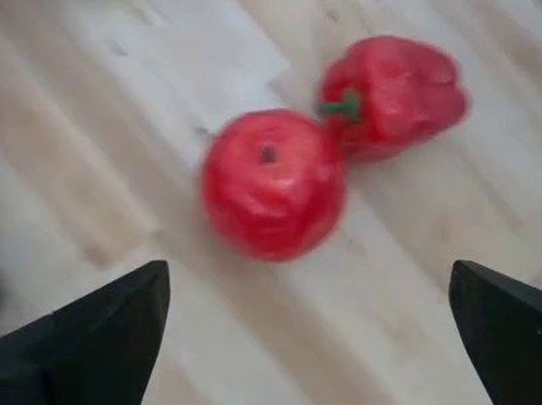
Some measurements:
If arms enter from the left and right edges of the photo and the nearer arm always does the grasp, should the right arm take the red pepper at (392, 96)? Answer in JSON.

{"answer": "yes"}

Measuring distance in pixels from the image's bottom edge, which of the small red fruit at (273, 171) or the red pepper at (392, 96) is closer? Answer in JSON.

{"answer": "the small red fruit"}

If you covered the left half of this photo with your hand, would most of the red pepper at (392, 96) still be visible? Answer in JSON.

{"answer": "yes"}

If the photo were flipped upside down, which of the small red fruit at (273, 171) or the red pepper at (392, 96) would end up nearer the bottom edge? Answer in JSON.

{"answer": "the red pepper"}

